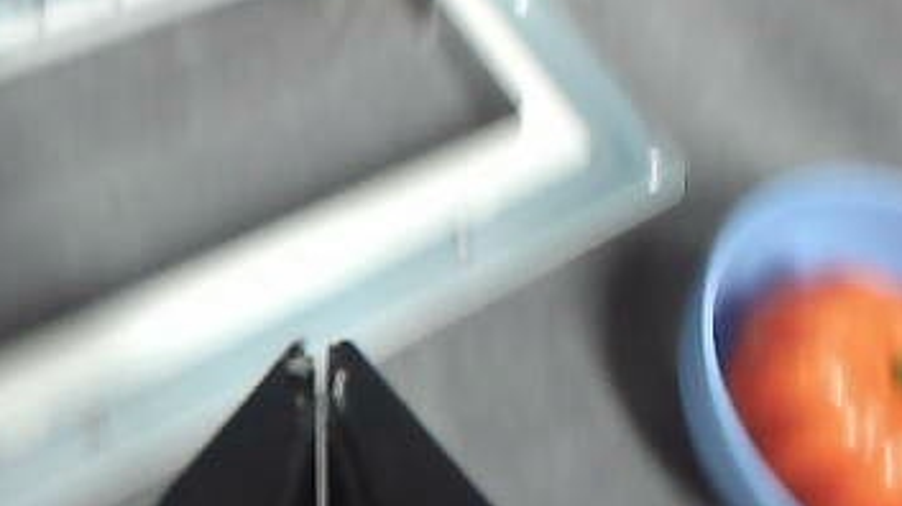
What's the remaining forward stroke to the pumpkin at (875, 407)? It's 7.1 in.
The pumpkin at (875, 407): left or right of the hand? Looks like right.
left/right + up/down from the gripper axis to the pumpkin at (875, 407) Move 6.3 in to the right and 5.2 in down.
